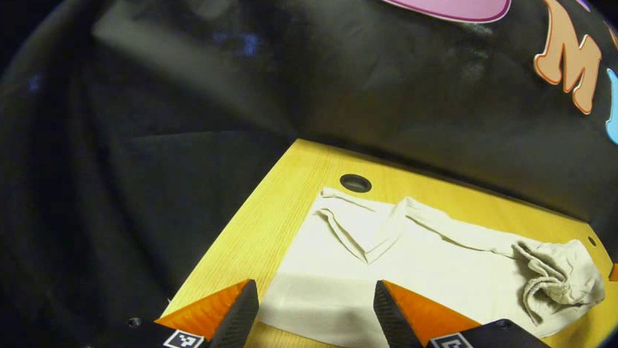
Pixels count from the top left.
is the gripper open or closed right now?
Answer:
The gripper is open.
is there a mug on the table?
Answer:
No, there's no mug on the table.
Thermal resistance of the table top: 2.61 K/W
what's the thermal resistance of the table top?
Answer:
The table top's thermal resistance is 2.61 K/W.
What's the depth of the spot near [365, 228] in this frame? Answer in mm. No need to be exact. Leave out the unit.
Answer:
274
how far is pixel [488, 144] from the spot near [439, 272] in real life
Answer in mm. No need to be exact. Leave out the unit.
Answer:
321
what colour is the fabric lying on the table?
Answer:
The fabric is off-white.
